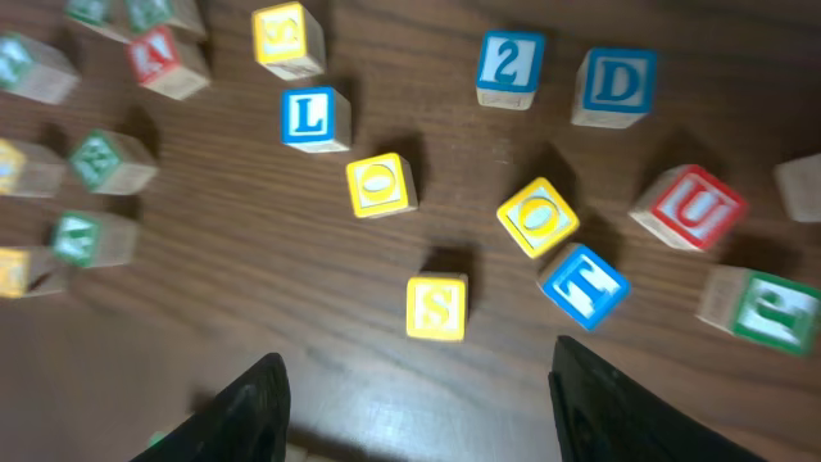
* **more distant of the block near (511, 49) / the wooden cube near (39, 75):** the wooden cube
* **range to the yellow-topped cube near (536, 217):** 204 mm
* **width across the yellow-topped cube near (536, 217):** 30 mm
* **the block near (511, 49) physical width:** 30 mm
